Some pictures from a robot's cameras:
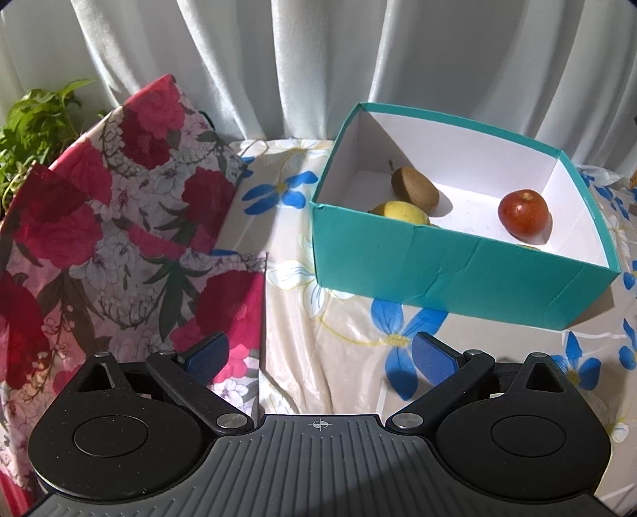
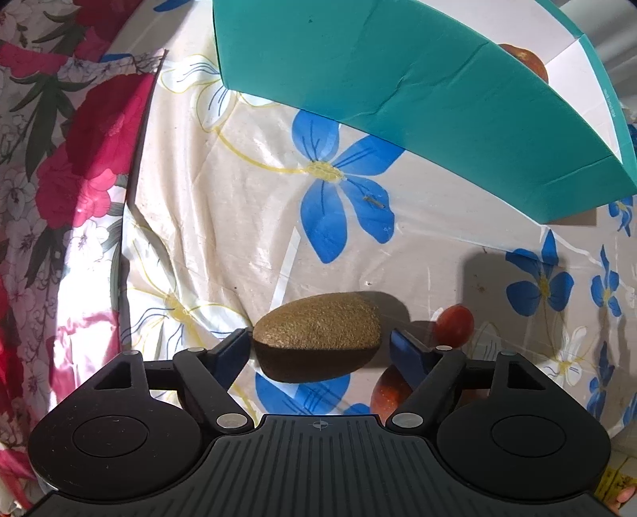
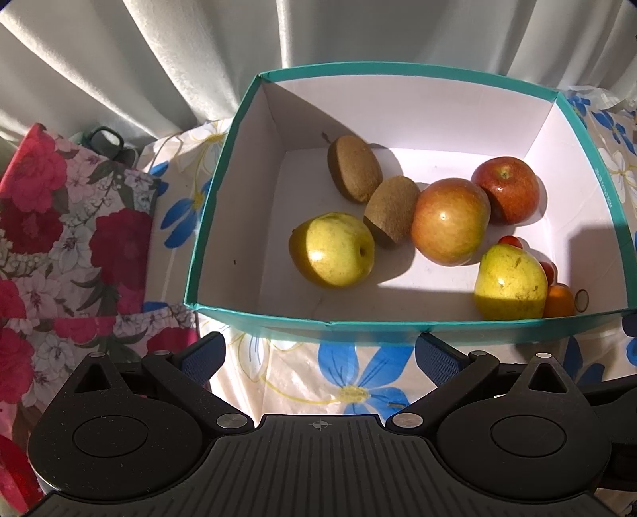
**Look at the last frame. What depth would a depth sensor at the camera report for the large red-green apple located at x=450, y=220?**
19.1 cm

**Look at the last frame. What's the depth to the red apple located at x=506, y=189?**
21.0 cm

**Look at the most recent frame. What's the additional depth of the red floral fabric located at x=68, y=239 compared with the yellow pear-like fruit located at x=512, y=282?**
4.0 cm

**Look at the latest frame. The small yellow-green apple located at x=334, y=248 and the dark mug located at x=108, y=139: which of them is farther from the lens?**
the dark mug

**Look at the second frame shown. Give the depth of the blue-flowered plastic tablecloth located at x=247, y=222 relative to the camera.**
16.8 cm

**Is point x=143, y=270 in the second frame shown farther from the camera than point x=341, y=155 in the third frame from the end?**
no

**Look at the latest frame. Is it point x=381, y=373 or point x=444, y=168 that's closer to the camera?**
point x=381, y=373

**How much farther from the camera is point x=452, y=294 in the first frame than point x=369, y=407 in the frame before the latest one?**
7.9 cm

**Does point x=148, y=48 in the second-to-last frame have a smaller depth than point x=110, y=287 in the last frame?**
yes

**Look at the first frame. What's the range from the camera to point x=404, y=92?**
38.9 cm

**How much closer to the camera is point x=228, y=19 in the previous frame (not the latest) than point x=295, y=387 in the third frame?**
11.8 cm

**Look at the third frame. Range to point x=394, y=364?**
22.4 cm

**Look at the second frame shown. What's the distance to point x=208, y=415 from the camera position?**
6.1 cm

